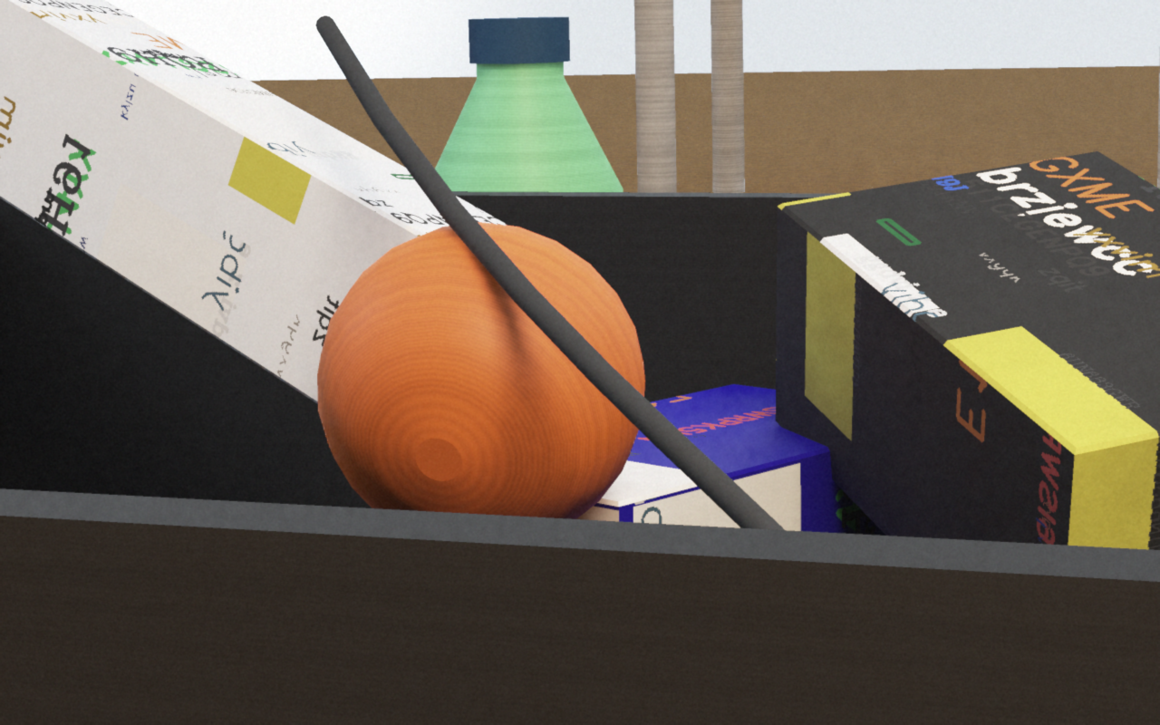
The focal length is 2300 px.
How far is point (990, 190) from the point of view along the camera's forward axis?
0.49 metres

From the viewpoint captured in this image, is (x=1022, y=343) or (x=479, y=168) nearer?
(x=1022, y=343)

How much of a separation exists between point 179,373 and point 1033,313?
0.32 m

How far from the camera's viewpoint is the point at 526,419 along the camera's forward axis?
0.41 metres

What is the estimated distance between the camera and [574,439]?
41.1 centimetres

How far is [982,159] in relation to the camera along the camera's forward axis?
2334 mm

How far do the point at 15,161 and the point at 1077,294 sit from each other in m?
0.25

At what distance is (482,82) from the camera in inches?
26.55

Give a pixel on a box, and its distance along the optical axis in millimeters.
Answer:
[981, 351], 423 millimeters

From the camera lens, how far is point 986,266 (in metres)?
0.46

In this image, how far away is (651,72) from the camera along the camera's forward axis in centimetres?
162.0

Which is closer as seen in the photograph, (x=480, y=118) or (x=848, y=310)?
(x=848, y=310)

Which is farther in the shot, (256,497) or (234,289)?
(256,497)

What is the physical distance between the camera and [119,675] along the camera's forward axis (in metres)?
0.25

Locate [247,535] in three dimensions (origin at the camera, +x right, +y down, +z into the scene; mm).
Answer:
(-35, 18, 243)

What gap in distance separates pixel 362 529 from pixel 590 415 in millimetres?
172

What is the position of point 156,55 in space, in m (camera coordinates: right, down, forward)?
(-0.099, -0.072, 0.538)

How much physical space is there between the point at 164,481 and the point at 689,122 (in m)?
2.45
